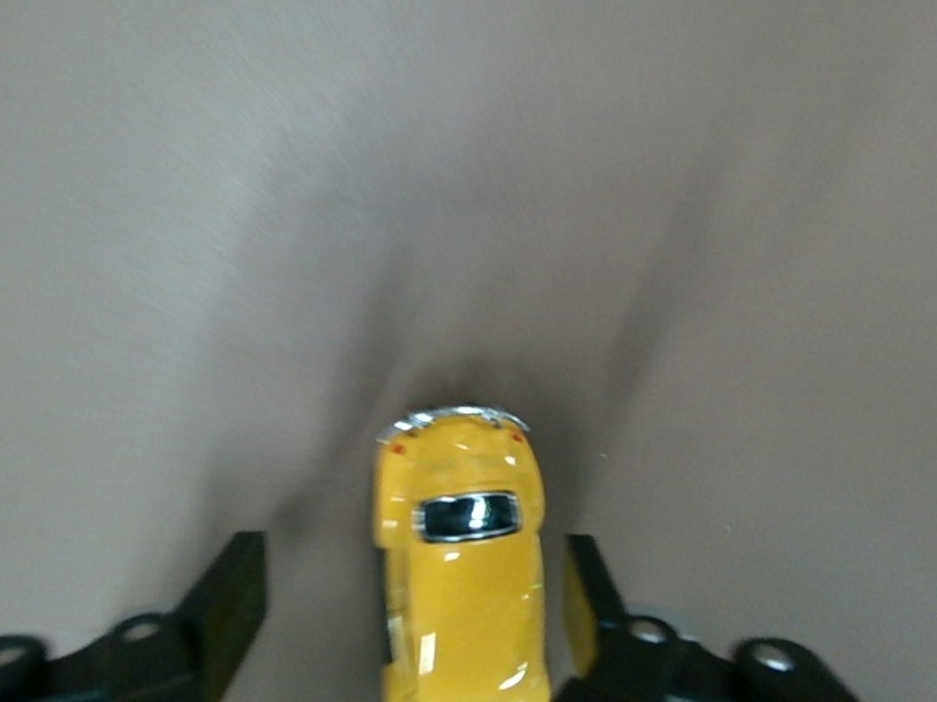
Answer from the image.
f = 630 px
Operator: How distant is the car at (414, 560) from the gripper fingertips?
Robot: 1.8 centimetres
